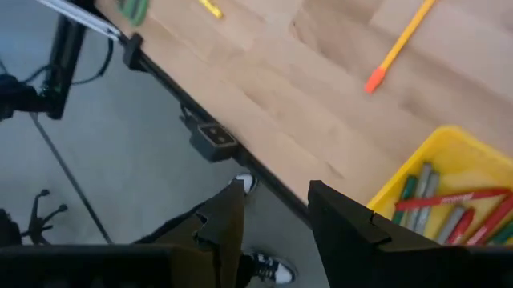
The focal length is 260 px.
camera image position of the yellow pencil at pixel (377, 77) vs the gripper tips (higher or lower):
Higher
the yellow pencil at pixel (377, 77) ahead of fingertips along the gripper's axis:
6.8 in
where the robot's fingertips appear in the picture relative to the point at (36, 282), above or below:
Above
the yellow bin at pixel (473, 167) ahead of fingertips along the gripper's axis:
4.3 in
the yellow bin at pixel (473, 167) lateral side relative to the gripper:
Right
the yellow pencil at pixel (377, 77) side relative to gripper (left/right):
Right
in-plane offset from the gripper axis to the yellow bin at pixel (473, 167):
7.2 in to the right / 1.6 in down
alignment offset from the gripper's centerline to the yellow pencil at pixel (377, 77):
4.4 in to the right / 1.2 in up
